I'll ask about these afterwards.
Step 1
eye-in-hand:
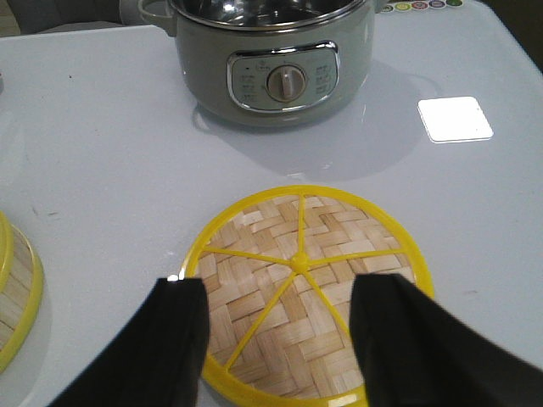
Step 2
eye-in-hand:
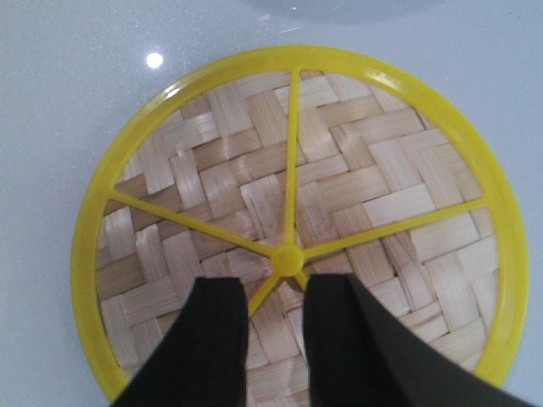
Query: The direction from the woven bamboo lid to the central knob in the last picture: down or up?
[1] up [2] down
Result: [2] down
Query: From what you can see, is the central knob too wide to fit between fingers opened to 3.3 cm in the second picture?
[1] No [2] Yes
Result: [1] No
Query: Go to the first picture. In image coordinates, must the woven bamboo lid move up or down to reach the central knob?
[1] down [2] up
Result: [2] up
